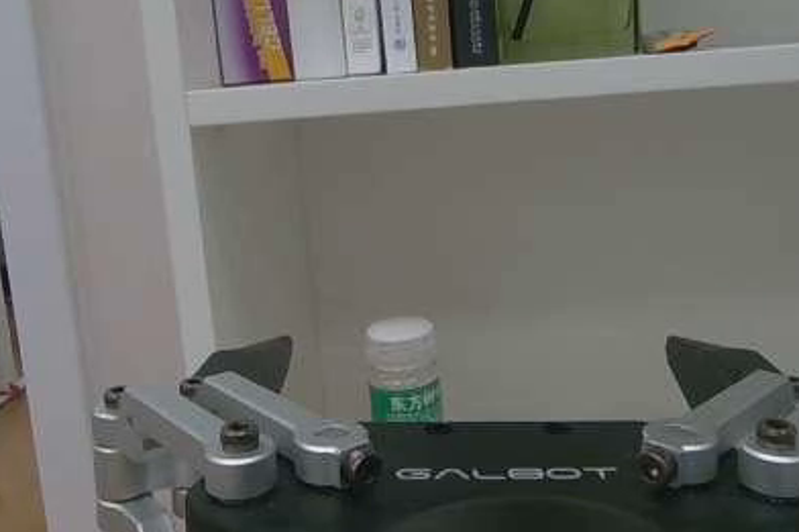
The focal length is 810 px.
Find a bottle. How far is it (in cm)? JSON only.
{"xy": [402, 345], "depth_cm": 44.4}
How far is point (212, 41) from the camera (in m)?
0.458
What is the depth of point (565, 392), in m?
0.671
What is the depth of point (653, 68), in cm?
39.6
